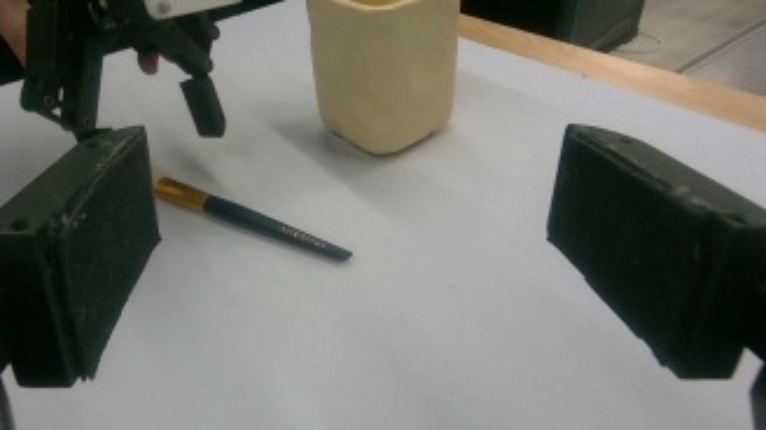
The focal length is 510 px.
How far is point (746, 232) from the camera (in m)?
0.068
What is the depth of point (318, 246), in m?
0.287
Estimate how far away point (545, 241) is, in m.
0.283
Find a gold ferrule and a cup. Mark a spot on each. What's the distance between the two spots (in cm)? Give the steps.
Gold ferrule: at (173, 192), depth ≈ 33.7 cm
Cup: at (381, 8), depth ≈ 29.8 cm
Gap across the image ≈ 17.3 cm
Depth gap = 33.7 - 29.8 = 3.9 cm
Distance = √(gap across the image² + depth gap²) = √(17.3² + 3.9²) = 17.7 cm
